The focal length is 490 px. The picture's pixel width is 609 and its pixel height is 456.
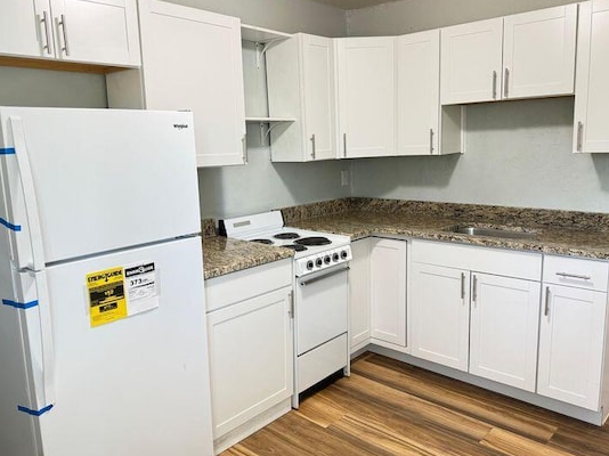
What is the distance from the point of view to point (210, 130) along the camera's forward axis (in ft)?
8.66

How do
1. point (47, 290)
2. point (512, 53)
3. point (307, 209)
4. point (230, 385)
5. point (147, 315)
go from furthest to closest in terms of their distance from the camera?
point (307, 209) > point (512, 53) > point (230, 385) > point (147, 315) > point (47, 290)

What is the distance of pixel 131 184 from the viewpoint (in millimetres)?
1899

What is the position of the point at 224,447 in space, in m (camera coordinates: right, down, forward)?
(-0.41, 1.12, 2.53)

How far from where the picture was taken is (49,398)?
66.9 inches

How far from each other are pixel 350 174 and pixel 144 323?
2.58m

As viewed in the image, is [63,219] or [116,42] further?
[116,42]

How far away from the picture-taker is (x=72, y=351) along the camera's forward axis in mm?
1755

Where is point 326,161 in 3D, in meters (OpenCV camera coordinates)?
(0.18, -0.53, 3.93)

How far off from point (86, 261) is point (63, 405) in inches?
20.3

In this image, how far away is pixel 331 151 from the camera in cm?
343

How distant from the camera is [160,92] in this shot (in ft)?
7.79

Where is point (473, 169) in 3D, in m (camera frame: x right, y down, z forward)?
(1.21, -0.42, 3.50)

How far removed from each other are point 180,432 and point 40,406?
67 centimetres

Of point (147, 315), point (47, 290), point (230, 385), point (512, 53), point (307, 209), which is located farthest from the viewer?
point (307, 209)

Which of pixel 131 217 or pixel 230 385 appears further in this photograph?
pixel 230 385

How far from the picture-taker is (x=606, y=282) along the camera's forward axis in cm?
245

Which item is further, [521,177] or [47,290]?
[521,177]

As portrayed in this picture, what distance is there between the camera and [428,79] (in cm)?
327

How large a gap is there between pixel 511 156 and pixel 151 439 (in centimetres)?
275

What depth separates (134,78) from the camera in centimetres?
236

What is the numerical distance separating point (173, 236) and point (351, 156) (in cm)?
175

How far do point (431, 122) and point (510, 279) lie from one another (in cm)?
117
